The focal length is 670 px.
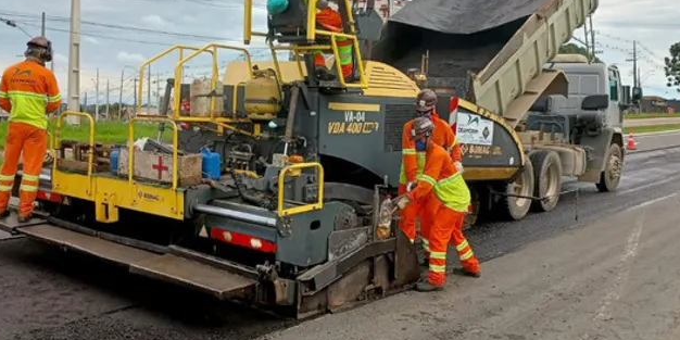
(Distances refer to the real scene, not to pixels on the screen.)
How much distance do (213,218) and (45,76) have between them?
7.06 ft

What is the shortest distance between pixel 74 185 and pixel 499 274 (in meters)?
4.03

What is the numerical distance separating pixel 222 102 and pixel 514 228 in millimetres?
4586

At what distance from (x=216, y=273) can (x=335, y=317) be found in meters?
0.95

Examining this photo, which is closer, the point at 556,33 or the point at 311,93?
the point at 311,93

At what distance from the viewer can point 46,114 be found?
5999mm

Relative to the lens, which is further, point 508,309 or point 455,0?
point 455,0

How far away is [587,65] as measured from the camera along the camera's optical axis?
42.6 ft

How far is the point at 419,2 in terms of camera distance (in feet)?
32.0

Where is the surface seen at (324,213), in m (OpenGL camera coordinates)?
(-0.12, -0.32, -5.05)

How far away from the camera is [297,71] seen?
252 inches

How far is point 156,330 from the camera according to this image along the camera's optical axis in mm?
4730

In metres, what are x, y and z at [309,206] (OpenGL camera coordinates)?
(-0.22, -0.27, -4.93)

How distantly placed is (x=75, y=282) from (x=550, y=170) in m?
7.38

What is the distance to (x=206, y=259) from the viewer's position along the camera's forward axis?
497 centimetres

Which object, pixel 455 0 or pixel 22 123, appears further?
pixel 455 0

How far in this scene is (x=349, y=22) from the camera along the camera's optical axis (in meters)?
5.67

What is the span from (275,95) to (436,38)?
13.4 feet

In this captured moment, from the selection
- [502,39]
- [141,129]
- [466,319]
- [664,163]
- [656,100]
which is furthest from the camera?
[656,100]

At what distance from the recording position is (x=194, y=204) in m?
5.17

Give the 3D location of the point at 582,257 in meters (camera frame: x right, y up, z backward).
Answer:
(2.62, -0.94, -7.28)

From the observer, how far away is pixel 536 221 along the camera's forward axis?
31.5 feet

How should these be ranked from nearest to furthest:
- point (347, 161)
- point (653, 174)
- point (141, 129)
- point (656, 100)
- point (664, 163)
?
point (347, 161), point (141, 129), point (653, 174), point (664, 163), point (656, 100)
